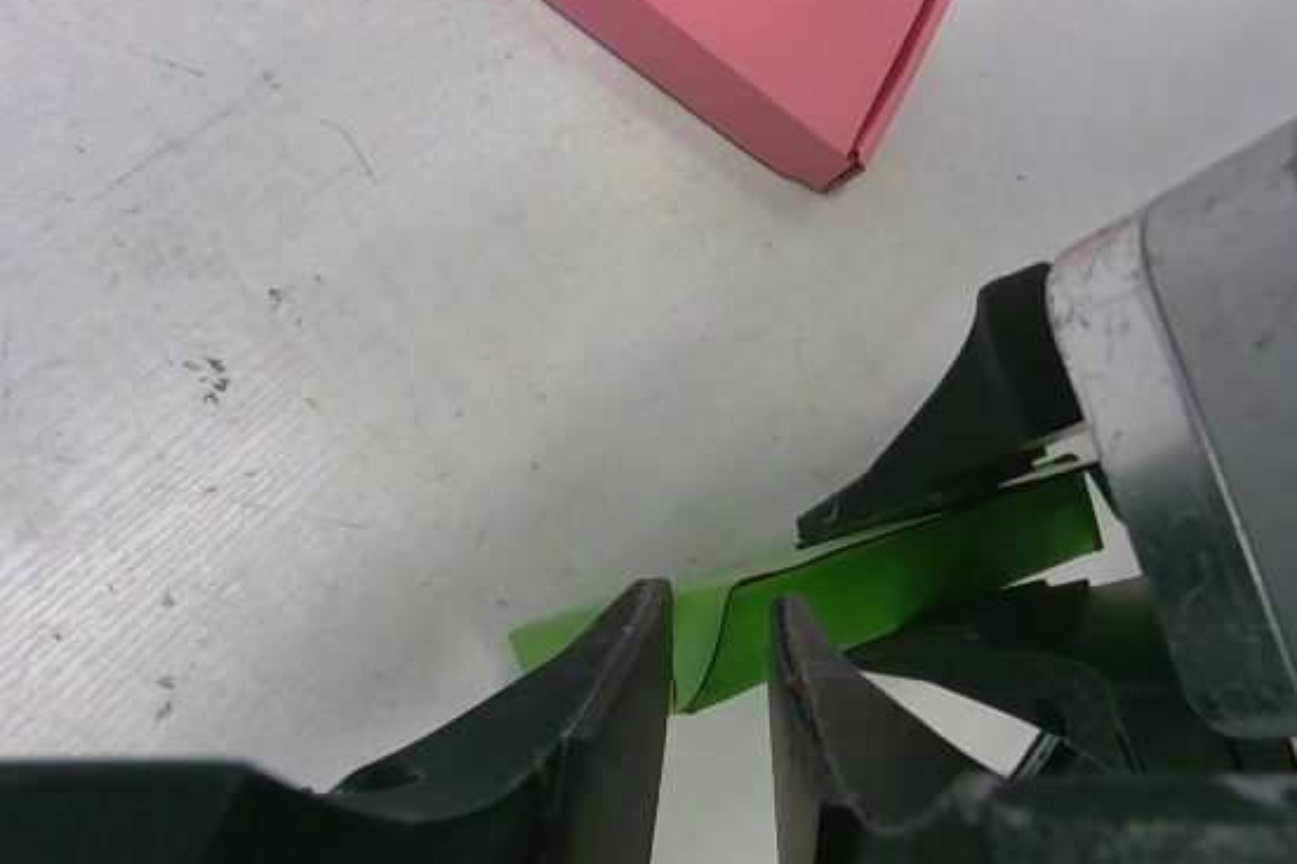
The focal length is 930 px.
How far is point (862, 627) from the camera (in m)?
0.20
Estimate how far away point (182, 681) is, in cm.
22.3
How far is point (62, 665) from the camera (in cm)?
21.3
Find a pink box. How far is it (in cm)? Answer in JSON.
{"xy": [792, 34], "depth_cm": 28.1}
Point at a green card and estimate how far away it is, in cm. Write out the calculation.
Location: (865, 585)
Opposite edges: (857, 537), (894, 629)
Span in the image = √((894 − 857)² + (629 − 537)²) = 99 px
Real span ≈ 2.2 cm
Depth = focal length × real span / span in the image = 930 × 2.2 / 99 = 20.7 cm
